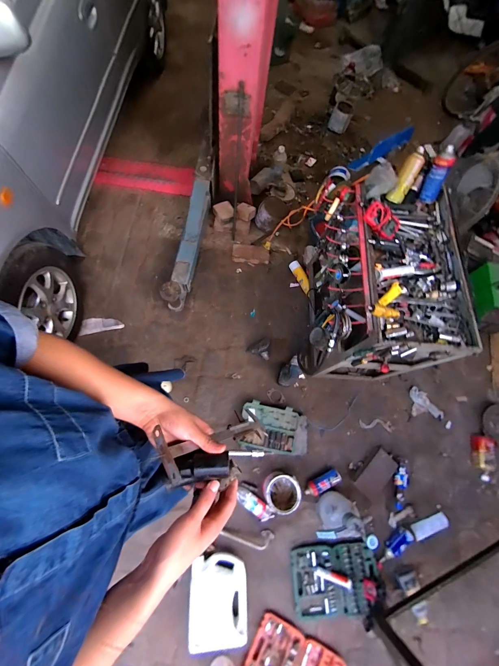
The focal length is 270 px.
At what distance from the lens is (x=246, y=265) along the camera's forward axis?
1.68m

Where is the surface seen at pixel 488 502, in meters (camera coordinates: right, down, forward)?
(1.217, 0.861, 1.377)

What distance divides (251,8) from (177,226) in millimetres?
1012

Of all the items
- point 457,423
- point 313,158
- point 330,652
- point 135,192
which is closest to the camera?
point 330,652

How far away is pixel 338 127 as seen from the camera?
2.04m

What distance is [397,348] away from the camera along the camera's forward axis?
0.83 meters

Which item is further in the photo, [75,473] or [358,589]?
[358,589]

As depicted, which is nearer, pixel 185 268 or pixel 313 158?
pixel 185 268

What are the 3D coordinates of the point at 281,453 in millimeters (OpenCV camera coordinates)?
(152, 574, 1286)

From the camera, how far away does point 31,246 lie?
110.6 centimetres

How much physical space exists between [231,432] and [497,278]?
1.81m

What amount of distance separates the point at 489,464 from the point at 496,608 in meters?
0.62

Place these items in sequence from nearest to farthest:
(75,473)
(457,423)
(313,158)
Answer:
(75,473) < (457,423) < (313,158)

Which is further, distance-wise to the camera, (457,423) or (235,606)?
(457,423)

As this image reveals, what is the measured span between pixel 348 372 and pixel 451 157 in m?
0.97

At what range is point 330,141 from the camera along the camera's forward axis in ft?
7.05

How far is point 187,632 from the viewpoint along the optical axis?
1.06 m

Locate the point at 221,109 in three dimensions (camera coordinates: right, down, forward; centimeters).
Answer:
(-13.5, -108.0, 130.9)

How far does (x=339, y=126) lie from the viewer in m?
2.04

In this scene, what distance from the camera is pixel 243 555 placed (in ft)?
3.87

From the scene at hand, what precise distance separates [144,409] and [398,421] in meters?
1.46

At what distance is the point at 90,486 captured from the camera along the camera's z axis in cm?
27.1

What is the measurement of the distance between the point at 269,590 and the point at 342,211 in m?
1.64
